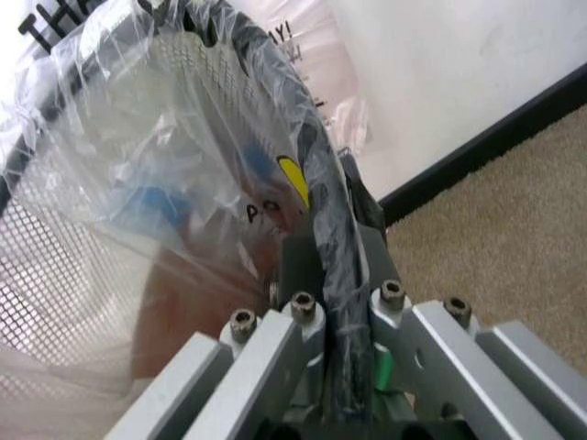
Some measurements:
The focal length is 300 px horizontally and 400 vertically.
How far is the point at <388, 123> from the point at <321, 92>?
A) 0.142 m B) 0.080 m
A
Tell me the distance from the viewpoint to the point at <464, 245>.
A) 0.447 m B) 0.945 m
A
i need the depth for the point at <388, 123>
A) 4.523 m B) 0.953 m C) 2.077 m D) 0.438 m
D
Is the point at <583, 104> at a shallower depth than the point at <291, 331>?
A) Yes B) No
B
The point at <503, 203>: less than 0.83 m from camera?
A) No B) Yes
B
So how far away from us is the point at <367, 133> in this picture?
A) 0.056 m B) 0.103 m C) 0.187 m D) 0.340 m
D
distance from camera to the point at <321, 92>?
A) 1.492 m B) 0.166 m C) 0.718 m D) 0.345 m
D
